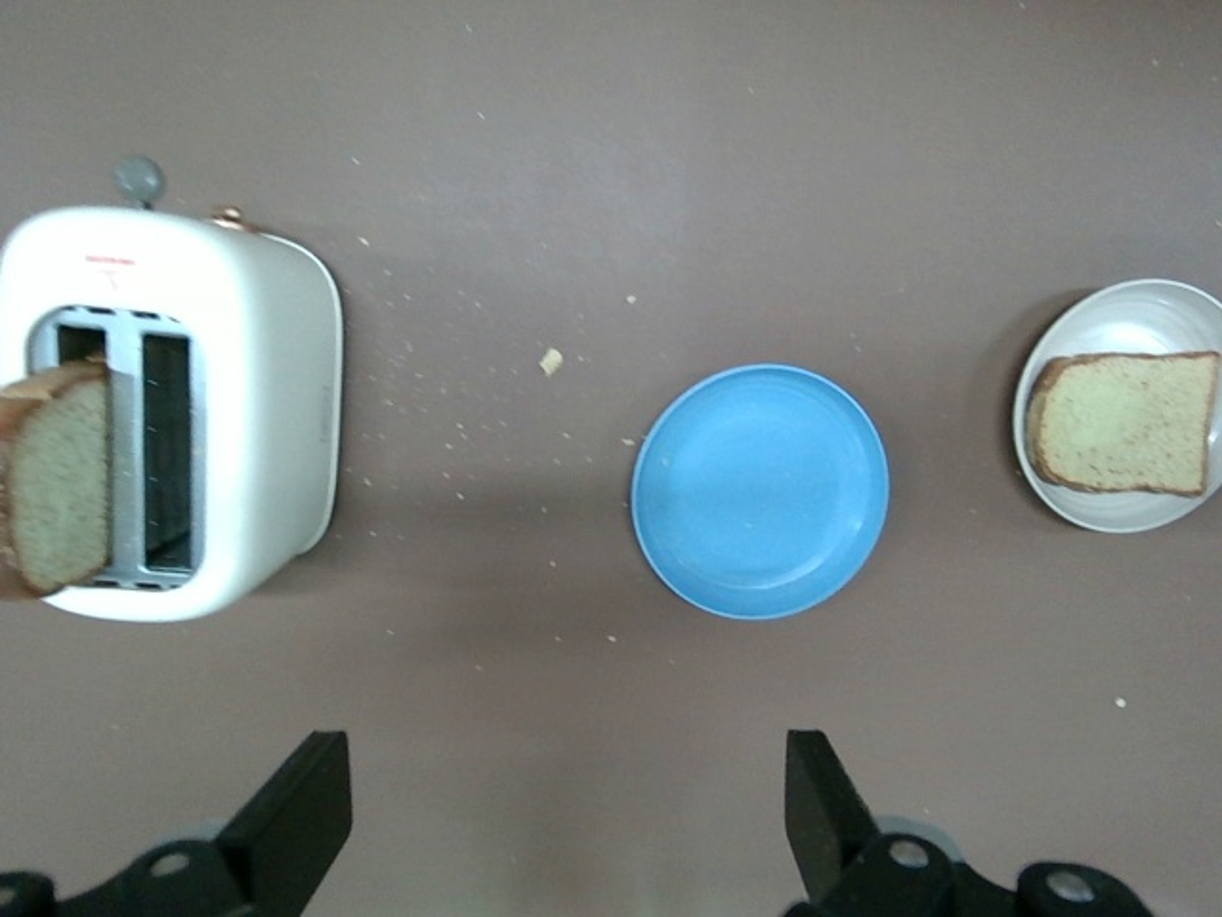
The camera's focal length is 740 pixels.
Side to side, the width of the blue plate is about twenty centimetres.
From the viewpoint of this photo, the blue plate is fifty-eight centimetres away.
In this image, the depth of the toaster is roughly thirty-nine centimetres.
